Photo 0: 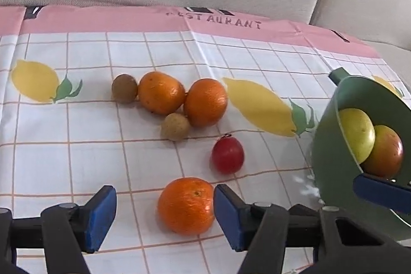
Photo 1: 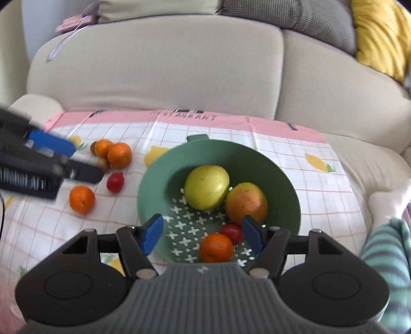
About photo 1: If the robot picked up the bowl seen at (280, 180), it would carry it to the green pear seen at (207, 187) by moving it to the left in the frame.
